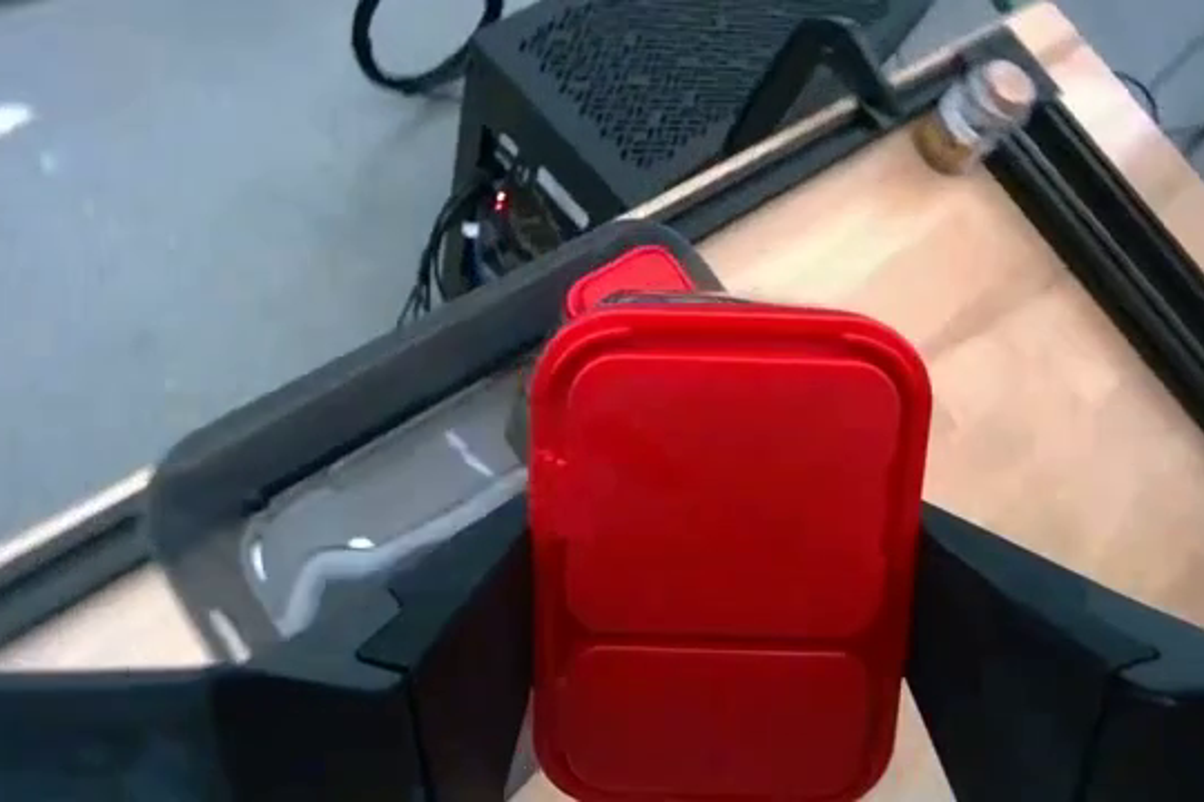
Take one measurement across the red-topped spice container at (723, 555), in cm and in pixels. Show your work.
Actual size ~ 4.6 cm
Edges: (531, 533), (917, 533)
Size in the image = 917 - 531 = 386 px
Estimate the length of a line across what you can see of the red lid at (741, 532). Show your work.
Actual size ~ 4.6 cm
Edges: (529, 532), (917, 532)
Size in the image = 917 - 529 = 388 px
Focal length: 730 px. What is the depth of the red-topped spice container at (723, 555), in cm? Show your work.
Distance = focal length * actual size / size in the image = 730 * 4.6 / 386 = 8.7 cm
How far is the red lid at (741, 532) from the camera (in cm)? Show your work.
Distance = focal length * actual size / size in the image = 730 * 4.6 / 388 = 8.7 cm
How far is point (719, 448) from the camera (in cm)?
8.1
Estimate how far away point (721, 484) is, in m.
0.082
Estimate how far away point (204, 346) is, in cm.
111.6
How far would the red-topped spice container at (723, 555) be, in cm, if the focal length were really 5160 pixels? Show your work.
Distance = focal length * actual size / size in the image = 5160 * 4.6 / 386 = 61.5 cm
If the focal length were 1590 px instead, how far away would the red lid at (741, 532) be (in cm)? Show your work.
Distance = focal length * actual size / size in the image = 1590 * 4.6 / 388 = 18.9 cm
